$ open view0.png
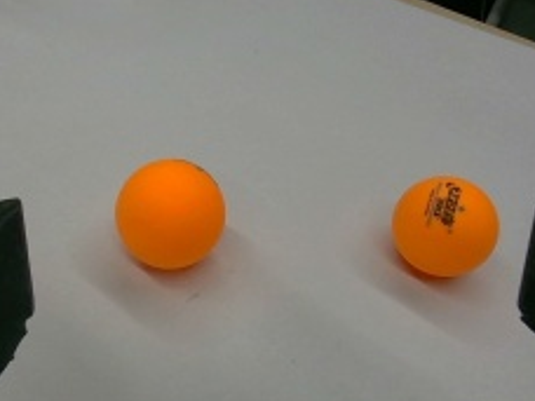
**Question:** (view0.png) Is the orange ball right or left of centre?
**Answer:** Left

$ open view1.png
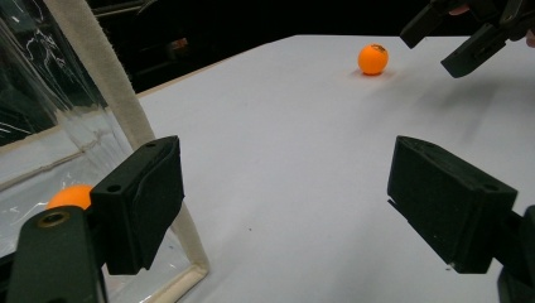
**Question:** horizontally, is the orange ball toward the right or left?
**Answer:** Right

